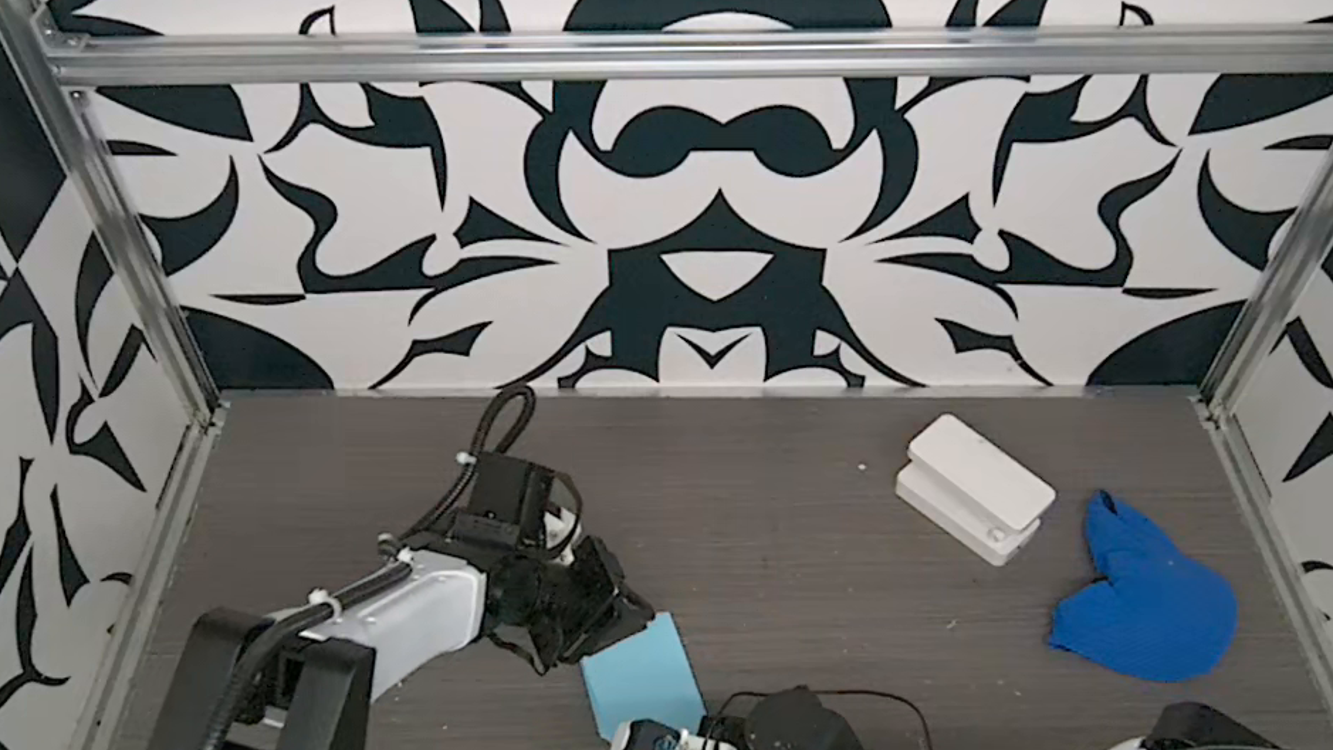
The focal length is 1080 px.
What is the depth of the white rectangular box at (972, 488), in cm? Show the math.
Edges: (905, 444), (1038, 533)
Real span: about 15.7 cm
Span in pixels = sqrt((1038 - 905)^2 + (533 - 444)^2) = 160 px
Depth = focal length * real span / span in pixels = 1080 * 15.7 / 160 = 106.0 cm
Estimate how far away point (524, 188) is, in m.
1.088
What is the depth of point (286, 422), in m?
1.231
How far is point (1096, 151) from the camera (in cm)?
106.0
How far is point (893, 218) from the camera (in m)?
1.123
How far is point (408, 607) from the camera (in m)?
0.639
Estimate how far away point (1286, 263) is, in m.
1.129
